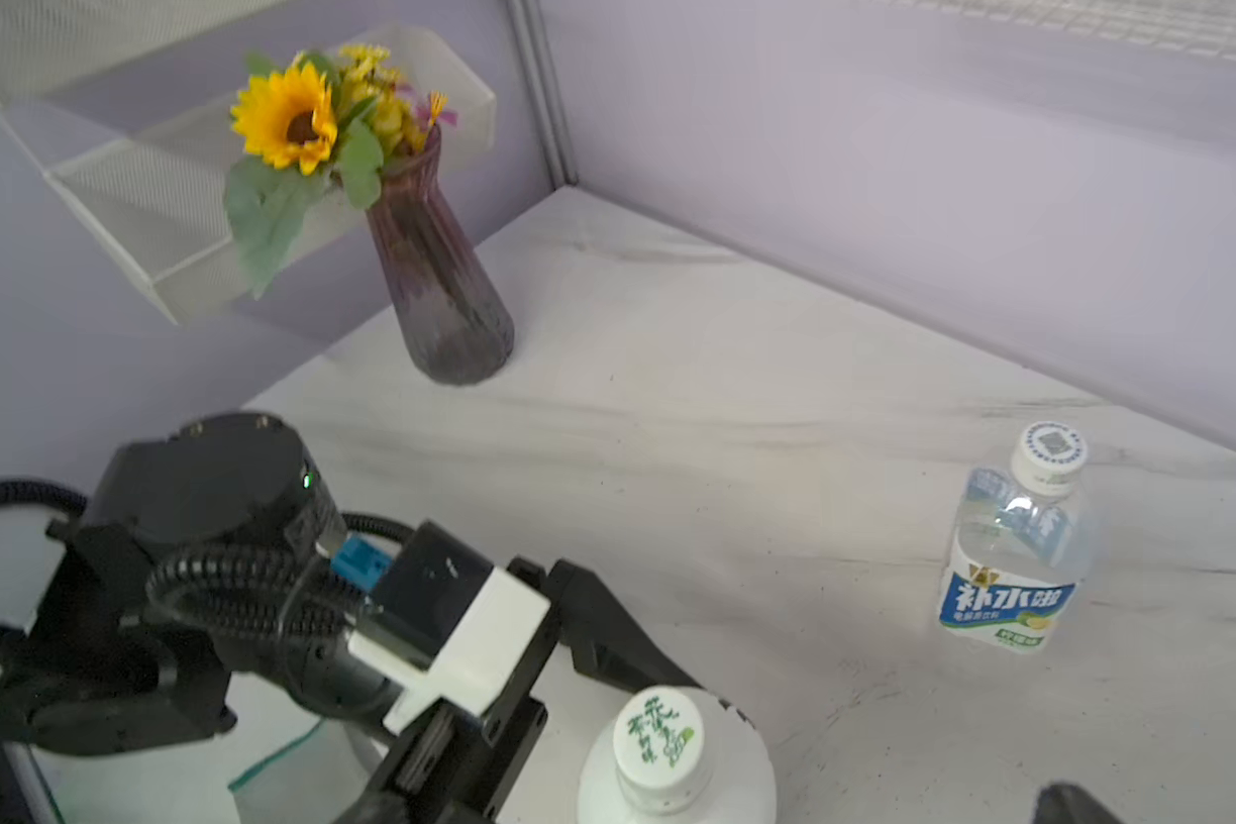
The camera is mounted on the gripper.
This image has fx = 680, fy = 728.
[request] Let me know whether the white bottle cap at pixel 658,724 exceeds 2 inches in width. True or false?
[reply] False.
